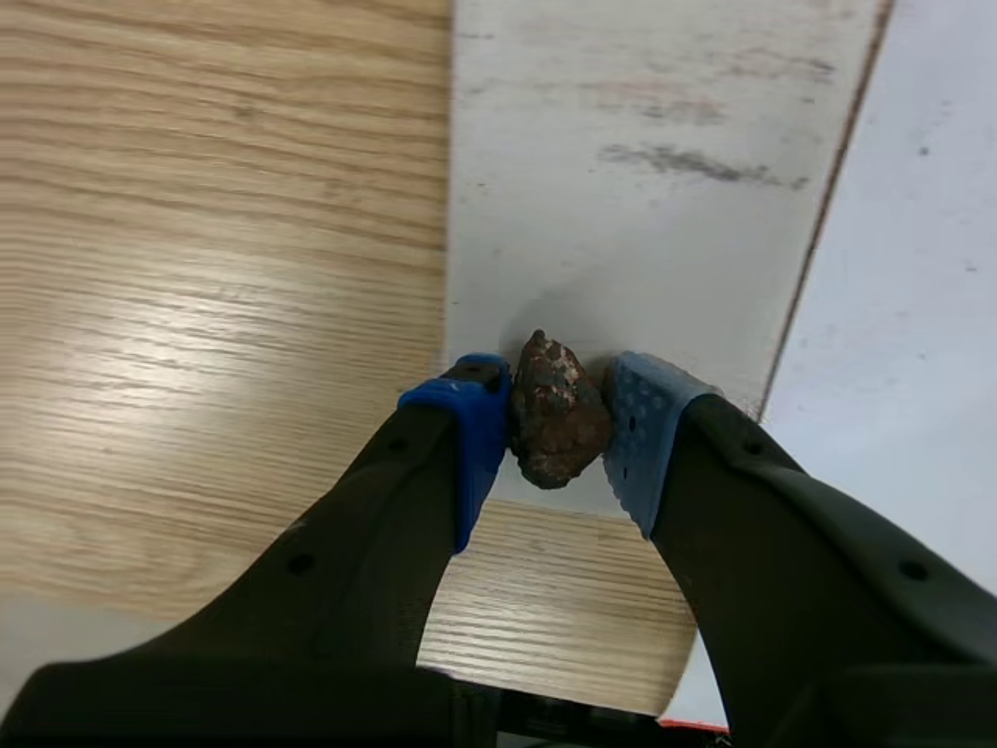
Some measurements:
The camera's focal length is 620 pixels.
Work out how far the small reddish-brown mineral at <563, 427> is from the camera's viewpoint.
4.9 inches, roughly.
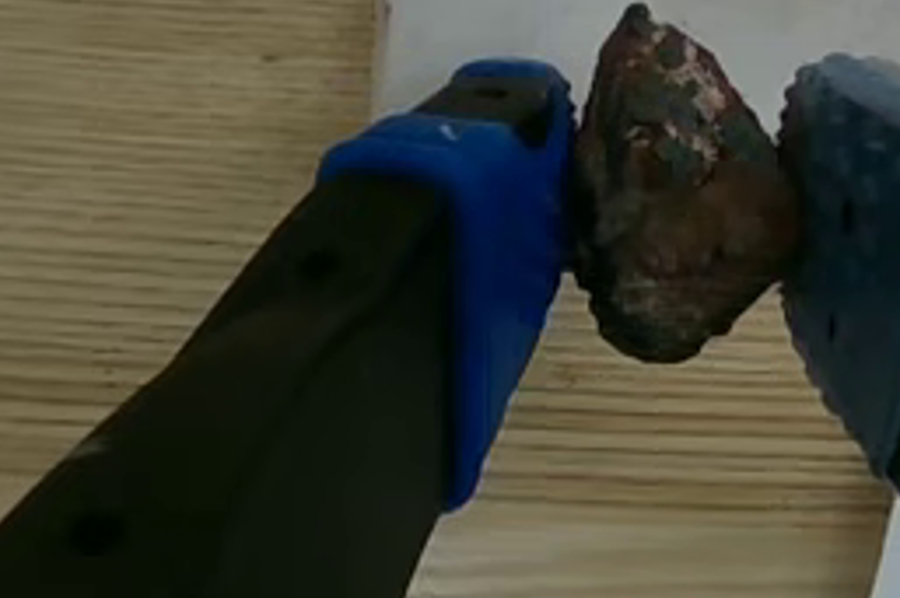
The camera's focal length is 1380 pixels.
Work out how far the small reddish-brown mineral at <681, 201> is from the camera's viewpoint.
5.0 inches, roughly.
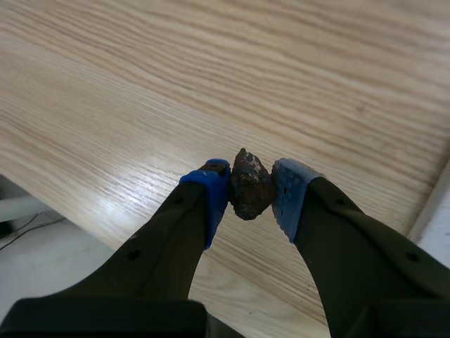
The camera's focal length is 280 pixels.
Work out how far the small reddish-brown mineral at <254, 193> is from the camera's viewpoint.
5.0 inches, roughly.
